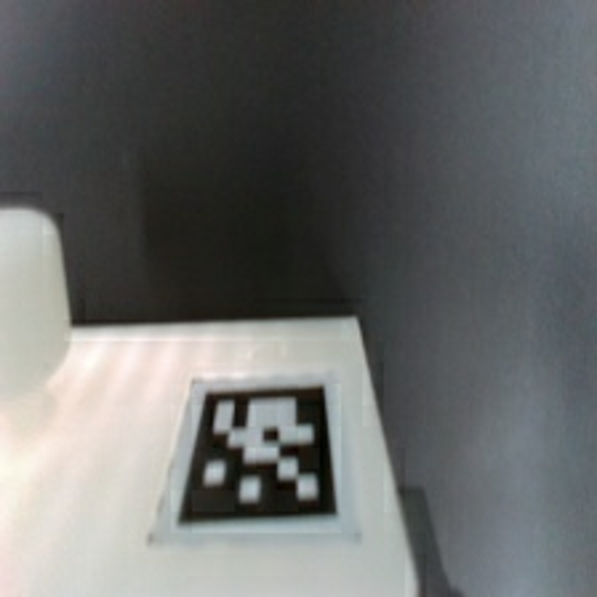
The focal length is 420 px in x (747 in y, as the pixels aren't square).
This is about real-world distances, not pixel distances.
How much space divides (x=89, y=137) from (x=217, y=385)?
0.036 m

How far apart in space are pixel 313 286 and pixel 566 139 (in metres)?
0.050

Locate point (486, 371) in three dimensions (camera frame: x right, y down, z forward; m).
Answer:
(0.038, 0.009, 0.088)

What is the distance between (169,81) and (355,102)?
3.4 centimetres

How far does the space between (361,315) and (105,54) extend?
5.5 centimetres

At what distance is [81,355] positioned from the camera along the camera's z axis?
78 millimetres

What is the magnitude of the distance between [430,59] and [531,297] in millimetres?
34

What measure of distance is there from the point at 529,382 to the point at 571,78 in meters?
0.035

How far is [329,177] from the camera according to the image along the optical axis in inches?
3.15

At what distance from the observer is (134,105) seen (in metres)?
0.077

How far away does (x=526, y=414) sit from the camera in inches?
3.53

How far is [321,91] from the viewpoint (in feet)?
0.253

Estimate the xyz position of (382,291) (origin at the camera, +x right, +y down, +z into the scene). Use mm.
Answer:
(16, 0, 84)

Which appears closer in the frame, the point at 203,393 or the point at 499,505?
the point at 203,393

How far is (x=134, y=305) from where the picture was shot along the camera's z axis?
85 millimetres

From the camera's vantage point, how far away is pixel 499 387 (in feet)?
0.291

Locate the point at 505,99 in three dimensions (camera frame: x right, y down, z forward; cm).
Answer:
(3.7, -2.0, 7.8)

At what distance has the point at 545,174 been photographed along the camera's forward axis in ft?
0.263

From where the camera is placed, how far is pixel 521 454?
9.2 cm
